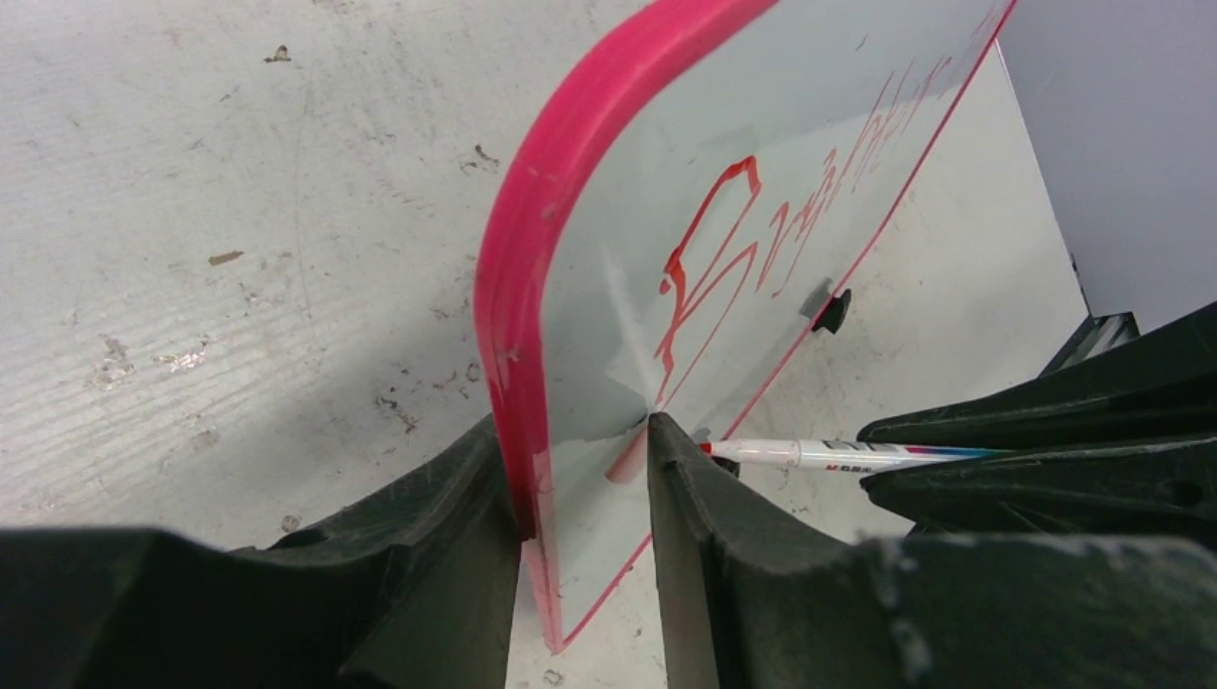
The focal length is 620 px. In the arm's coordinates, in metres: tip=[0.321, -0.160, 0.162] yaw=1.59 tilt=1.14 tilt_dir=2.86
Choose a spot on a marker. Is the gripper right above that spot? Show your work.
Marker: at (834, 455)
Where the gripper would land: (583, 422)
Error right in the picture ≈ 0.098 m
Error up in the picture ≈ -0.007 m
Picture right, in the arm's axes = (cos(yaw), sin(yaw)) = (cos(1.59), sin(1.59)) = (-0.019, 1.000)
Picture up, in the arm's axes = (-sin(yaw), cos(yaw)) = (-1.000, -0.019)
Move = error right * picture right + error up * picture up = 0.098 * (-0.019, 1.000) + (-0.007) * (-1.000, -0.019) = (0.005, 0.098) m
Target = tip + move = (0.321, -0.160) + (0.005, 0.098) = (0.326, -0.062) m
Distance to move = sqrt(0.005^2 + 0.098^2) = 0.098 m
Lined up (within 0.02 m)? 0.098 >= 0.02, so no
